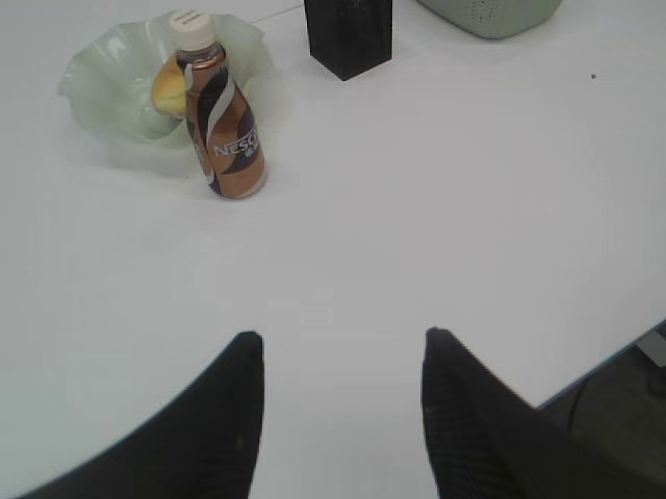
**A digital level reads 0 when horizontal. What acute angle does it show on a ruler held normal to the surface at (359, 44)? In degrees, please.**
0

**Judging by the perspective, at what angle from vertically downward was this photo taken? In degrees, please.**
37

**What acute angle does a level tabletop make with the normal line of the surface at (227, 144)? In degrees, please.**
3

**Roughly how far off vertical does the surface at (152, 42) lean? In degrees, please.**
40

